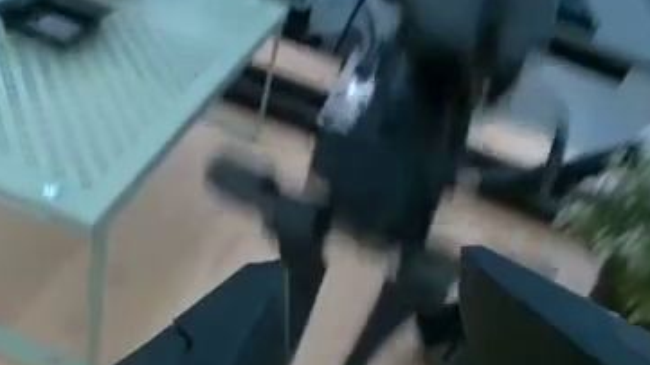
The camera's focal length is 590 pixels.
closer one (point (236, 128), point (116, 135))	point (116, 135)
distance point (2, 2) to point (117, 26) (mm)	76
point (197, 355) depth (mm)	67
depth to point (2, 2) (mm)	376
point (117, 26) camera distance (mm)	419
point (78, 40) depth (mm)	389
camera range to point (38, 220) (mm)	456
